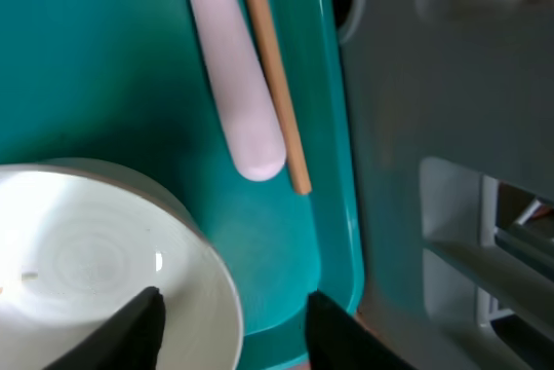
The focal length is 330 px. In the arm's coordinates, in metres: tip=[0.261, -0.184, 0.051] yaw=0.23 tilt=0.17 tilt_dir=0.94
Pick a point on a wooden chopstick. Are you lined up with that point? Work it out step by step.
Wooden chopstick: pixel (278, 103)
Spot straight below the gripper: (217, 217)
Error right in the picture: about 0.023 m
Error up in the picture: about 0.050 m
Picture right, in the arm's axes = (cos(yaw), sin(yaw)) = (cos(0.23), sin(0.23)) = (0.974, 0.228)
Picture up, in the arm's axes = (-sin(yaw), cos(yaw)) = (-0.228, 0.974)
Move = error right * picture right + error up * picture up = 0.023 * (0.974, 0.228) + 0.050 * (-0.228, 0.974) = (0.011, 0.054) m
Goal = tip + move = (0.261, -0.184) + (0.011, 0.054) = (0.272, -0.130) m
Distance to move = sqrt(0.011^2 + 0.054^2) = 0.055 m
Lined up (within 0.02 m)? 0.055 >= 0.02, so no
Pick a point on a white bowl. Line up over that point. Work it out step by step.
White bowl: pixel (61, 247)
Spot straight below the gripper: (217, 217)
Error right in the picture: about -0.065 m
Error up in the picture: about -0.007 m
Picture right, in the arm's axes = (cos(yaw), sin(yaw)) = (cos(0.23), sin(0.23)) = (0.974, 0.228)
Picture up, in the arm's axes = (-sin(yaw), cos(yaw)) = (-0.228, 0.974)
Move = error right * picture right + error up * picture up = -0.065 * (0.974, 0.228) + (-0.007) * (-0.228, 0.974) = (-0.062, -0.022) m
Goal = tip + move = (0.261, -0.184) + (-0.062, -0.022) = (0.199, -0.206) m
Distance to move = sqrt((-0.062)^2 + (-0.022)^2) = 0.066 m
Already lined up (within 0.02 m)? 0.066 >= 0.02, so no
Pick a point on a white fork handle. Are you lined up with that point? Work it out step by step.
White fork handle: pixel (237, 91)
Spot straight below the gripper: (217, 217)
Error right in the picture: about 0.008 m
Error up in the picture: about 0.055 m
Picture right, in the arm's axes = (cos(yaw), sin(yaw)) = (cos(0.23), sin(0.23)) = (0.974, 0.228)
Picture up, in the arm's axes = (-sin(yaw), cos(yaw)) = (-0.228, 0.974)
Move = error right * picture right + error up * picture up = 0.008 * (0.974, 0.228) + 0.055 * (-0.228, 0.974) = (-0.005, 0.055) m
Goal = tip + move = (0.261, -0.184) + (-0.005, 0.055) = (0.256, -0.129) m
Distance to move = sqrt((-0.005)^2 + 0.055^2) = 0.055 m
Lined up (within 0.02 m)? 0.055 >= 0.02, so no
